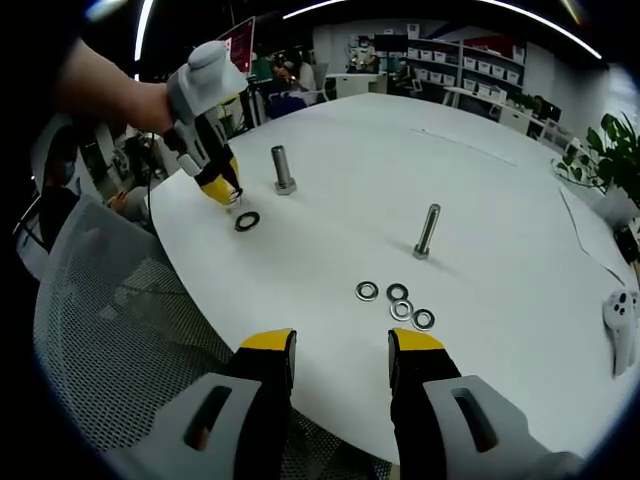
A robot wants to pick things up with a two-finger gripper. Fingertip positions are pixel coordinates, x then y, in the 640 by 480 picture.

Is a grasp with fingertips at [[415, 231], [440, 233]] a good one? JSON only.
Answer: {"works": true}

